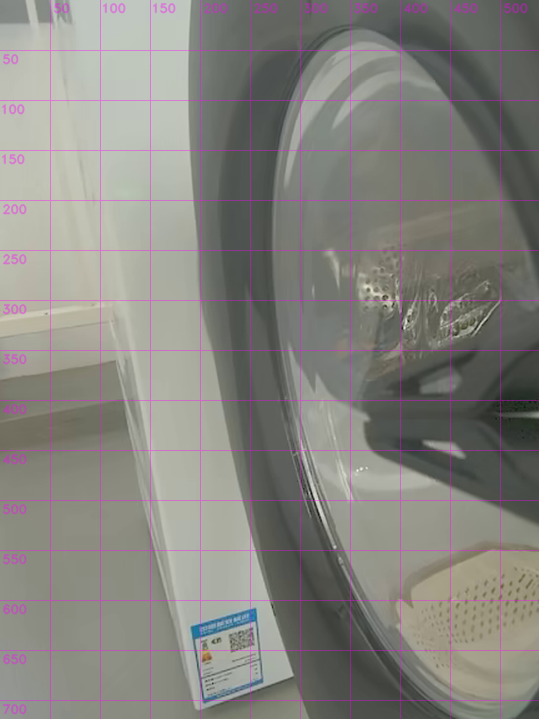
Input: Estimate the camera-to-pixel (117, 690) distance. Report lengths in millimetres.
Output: 621
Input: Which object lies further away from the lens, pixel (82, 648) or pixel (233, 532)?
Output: pixel (82, 648)
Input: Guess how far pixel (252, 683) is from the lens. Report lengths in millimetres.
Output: 614
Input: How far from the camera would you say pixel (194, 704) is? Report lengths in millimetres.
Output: 597
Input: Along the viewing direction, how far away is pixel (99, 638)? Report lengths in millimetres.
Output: 685
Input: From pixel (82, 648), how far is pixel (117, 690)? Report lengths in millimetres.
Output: 78
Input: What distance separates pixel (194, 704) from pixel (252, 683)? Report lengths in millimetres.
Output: 64
